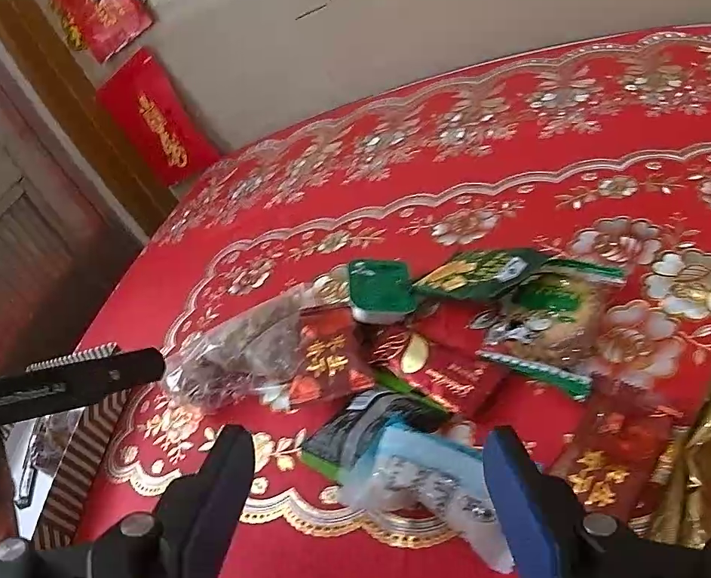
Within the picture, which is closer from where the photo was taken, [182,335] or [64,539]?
[64,539]

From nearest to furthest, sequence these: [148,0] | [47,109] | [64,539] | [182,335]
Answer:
[64,539] → [182,335] → [148,0] → [47,109]

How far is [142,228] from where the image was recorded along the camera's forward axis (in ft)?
2.816

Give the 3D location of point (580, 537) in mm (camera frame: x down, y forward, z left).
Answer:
(44, 68, -40)

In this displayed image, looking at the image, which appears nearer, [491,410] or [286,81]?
[491,410]

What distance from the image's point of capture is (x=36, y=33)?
0.627 m

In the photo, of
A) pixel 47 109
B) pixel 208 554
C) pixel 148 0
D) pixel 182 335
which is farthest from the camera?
pixel 47 109

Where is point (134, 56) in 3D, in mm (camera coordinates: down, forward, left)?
(-412, 680, 390)

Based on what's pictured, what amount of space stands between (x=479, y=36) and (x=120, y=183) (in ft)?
2.270

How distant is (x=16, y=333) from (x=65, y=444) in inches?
17.68

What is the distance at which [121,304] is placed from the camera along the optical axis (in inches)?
21.58

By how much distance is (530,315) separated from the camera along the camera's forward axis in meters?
0.224

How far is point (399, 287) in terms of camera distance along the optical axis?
29.8 cm

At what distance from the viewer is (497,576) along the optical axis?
0.162m

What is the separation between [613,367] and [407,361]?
0.112 m

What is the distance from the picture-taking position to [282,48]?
631 mm

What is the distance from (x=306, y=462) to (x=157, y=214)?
0.781 meters

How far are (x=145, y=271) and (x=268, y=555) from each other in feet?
1.527

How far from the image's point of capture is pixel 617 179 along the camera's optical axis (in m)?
0.294

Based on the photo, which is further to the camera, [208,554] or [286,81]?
[286,81]

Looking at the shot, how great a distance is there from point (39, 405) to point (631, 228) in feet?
1.097

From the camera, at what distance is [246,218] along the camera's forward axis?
0.534 meters

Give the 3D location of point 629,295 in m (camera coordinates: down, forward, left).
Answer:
(0.002, 0.226, -0.152)
